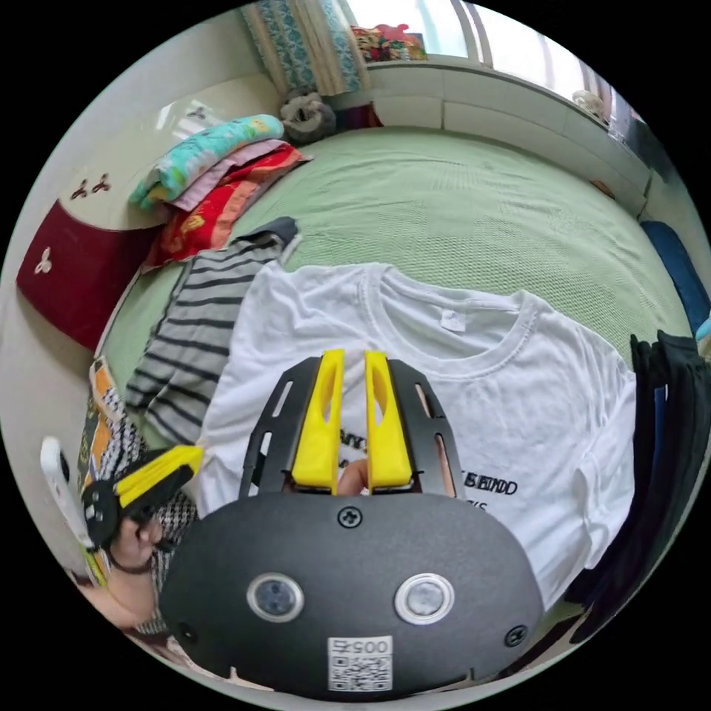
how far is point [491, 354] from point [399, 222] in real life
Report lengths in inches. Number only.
9.2

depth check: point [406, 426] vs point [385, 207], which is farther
point [385, 207]

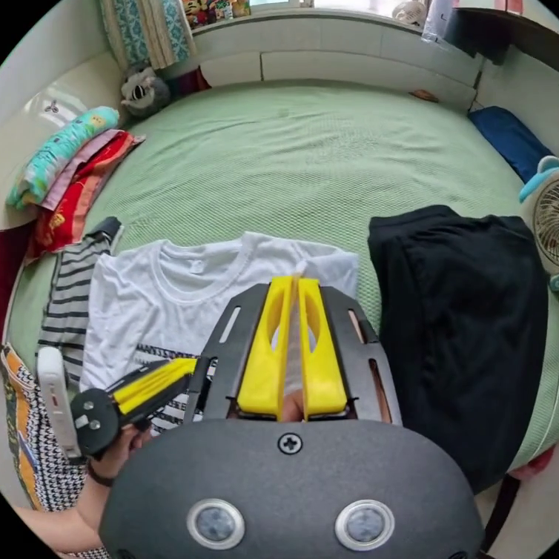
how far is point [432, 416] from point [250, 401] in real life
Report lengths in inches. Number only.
6.4

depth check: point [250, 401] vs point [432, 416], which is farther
point [432, 416]

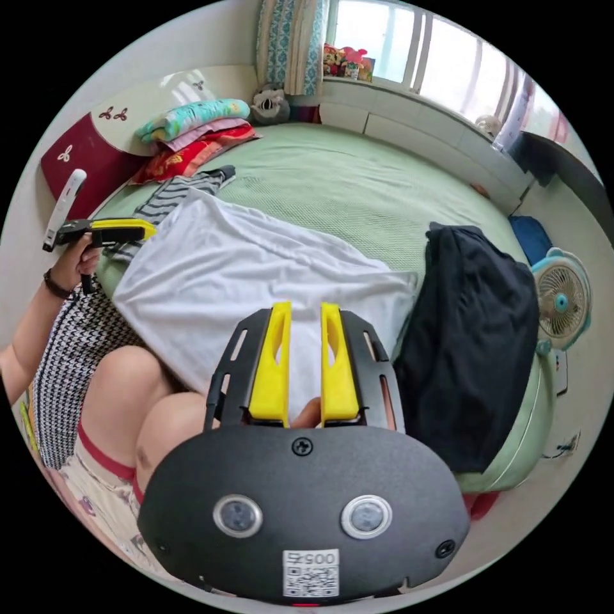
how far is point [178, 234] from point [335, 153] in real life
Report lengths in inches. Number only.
26.4

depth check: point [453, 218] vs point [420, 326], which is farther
point [453, 218]

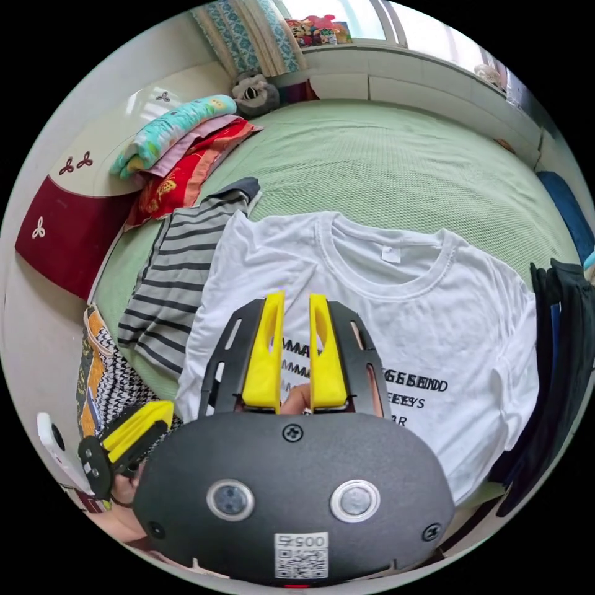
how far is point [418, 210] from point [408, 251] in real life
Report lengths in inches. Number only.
3.7

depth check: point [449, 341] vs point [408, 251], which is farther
point [408, 251]

